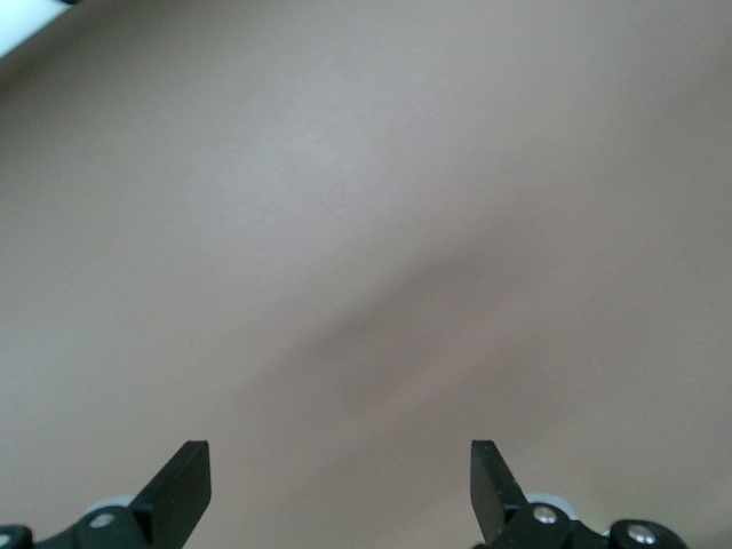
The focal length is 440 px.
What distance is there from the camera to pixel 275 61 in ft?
1.614

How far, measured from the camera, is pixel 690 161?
53.6 centimetres

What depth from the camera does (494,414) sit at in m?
0.592

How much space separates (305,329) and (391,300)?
114 mm

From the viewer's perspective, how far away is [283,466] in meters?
0.593

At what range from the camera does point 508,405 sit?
591mm

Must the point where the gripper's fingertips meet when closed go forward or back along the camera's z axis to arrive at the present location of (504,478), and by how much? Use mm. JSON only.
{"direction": "back", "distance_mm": 43}

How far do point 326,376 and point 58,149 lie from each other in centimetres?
41.1

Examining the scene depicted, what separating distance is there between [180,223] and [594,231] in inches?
19.86

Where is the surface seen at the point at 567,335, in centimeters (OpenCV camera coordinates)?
(25.8, 7.3, 57.5)

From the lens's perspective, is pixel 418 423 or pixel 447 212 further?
pixel 418 423

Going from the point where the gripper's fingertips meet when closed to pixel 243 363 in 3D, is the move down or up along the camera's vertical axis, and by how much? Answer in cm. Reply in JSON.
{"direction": "down", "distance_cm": 4.4}

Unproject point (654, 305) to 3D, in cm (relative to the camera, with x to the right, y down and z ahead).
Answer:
(37.1, 3.4, 57.2)

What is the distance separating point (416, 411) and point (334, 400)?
0.360 feet

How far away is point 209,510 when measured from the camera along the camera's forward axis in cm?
60.1

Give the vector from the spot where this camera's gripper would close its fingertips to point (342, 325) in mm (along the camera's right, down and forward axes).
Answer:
(-24, -5, 394)

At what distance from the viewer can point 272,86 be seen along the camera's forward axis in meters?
0.498

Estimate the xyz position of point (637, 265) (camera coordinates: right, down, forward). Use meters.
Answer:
(0.341, -0.017, 0.560)

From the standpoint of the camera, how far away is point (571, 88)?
1.683 ft

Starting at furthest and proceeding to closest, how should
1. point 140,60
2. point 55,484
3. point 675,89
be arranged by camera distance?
1. point 55,484
2. point 675,89
3. point 140,60

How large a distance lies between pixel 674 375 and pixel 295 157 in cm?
57.2

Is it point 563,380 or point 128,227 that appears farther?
point 563,380

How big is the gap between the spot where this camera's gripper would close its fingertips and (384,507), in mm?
517

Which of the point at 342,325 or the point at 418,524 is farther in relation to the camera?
the point at 418,524

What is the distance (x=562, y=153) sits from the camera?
0.527m

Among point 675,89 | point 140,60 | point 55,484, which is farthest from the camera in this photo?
point 55,484

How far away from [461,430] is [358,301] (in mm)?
227
